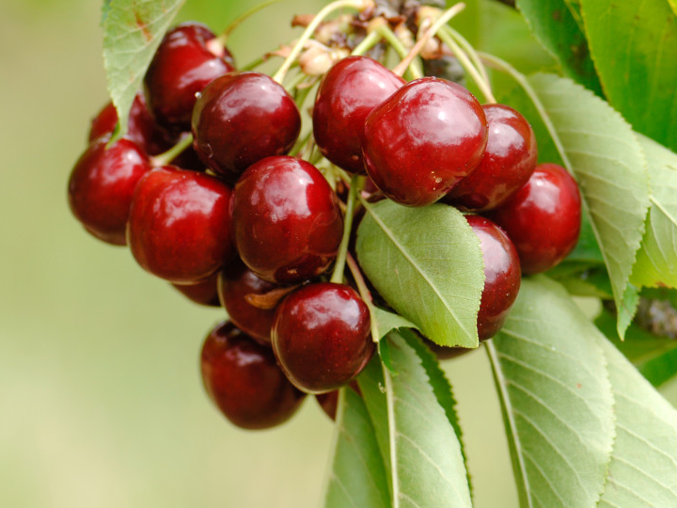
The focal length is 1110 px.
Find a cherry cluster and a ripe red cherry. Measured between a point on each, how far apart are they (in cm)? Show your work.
Cherry cluster: at (293, 217), depth ≈ 19.8 cm
Ripe red cherry: at (287, 219), depth ≈ 19.7 cm
Difference across the image ≈ 0.1 cm
Depth difference = 19.8 − 19.7 = 0.1 cm
Straight-line distance = √(difference across the image² + depth difference²) = √(0.1² + 0.1²) = 0.1 cm
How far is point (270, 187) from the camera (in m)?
0.201
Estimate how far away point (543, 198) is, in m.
0.217
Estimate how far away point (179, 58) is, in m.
0.237
